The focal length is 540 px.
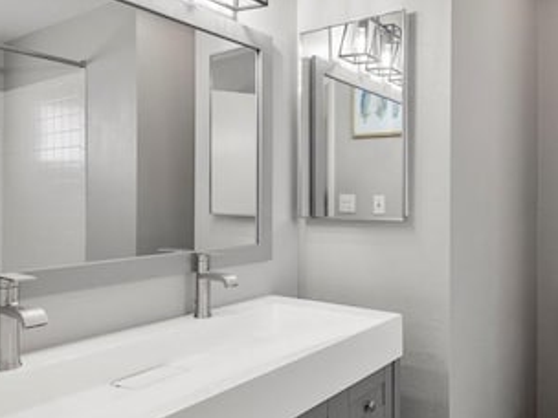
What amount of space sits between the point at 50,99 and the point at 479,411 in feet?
5.41

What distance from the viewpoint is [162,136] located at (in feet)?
5.00

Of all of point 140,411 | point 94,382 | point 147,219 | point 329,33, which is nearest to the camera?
point 140,411

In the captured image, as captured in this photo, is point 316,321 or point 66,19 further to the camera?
point 316,321

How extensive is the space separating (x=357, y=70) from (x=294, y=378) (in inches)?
41.6

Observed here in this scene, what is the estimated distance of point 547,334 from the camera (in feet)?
8.00

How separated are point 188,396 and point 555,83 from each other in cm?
226

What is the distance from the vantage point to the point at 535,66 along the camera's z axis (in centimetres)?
241

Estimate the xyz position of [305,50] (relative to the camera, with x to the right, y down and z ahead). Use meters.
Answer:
(0.10, -0.57, 1.90)

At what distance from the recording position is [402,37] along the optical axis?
164cm

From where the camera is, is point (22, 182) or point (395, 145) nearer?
point (22, 182)

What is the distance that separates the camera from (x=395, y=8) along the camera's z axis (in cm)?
169

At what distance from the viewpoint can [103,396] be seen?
3.69ft

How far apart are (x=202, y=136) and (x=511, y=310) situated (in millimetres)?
1416

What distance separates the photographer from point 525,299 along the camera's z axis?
2.30 meters

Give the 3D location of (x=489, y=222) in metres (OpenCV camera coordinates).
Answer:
(0.77, 0.05, 1.88)

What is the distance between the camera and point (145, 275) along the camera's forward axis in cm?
145

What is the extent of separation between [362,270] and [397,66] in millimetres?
680

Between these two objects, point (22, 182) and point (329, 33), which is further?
point (329, 33)

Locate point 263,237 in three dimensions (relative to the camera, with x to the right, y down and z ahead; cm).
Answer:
(-4, 9, 181)

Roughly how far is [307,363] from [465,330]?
0.79 meters

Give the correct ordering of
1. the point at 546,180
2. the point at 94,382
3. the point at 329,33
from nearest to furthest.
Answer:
the point at 94,382
the point at 329,33
the point at 546,180

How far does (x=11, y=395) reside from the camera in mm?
1069
